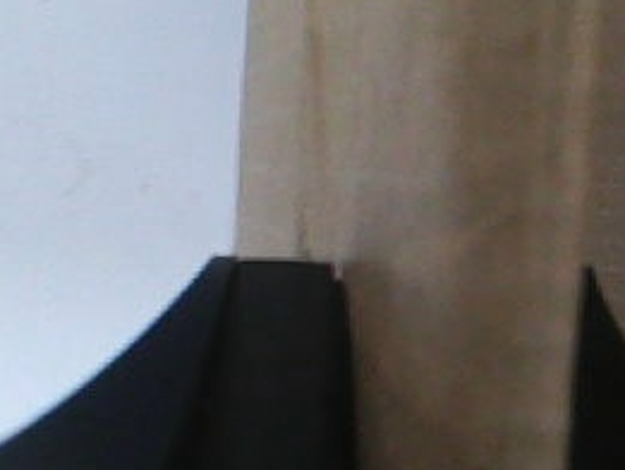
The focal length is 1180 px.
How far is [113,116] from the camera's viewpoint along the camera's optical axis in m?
0.59

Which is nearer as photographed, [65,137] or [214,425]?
[214,425]

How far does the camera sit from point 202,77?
0.61m

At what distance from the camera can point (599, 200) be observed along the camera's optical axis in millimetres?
335

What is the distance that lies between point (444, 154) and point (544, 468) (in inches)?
0.83

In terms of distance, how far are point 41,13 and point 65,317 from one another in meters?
0.16

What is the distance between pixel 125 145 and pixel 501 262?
52.5 cm

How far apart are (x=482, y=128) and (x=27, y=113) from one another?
52.7 centimetres

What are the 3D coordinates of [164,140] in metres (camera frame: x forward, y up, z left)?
(0.592, 0.047, 0.074)

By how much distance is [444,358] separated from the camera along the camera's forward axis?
0.262 feet

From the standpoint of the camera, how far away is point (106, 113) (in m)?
0.59

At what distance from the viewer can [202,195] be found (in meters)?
0.59

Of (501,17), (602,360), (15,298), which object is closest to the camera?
(501,17)

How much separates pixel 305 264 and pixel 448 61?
0.04 m

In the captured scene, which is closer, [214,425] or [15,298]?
[214,425]

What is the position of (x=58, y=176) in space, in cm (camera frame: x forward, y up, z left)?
(57.1, 2.9, 12.1)

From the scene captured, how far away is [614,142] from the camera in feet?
1.10

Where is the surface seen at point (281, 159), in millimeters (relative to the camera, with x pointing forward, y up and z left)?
(182, 12, 5)

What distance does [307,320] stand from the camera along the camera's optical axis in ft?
0.34

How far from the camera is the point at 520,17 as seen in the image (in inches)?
2.73

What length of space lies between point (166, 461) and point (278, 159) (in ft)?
0.37

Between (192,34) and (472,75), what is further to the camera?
(192,34)

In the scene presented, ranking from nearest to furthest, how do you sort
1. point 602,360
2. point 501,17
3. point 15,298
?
1. point 501,17
2. point 602,360
3. point 15,298
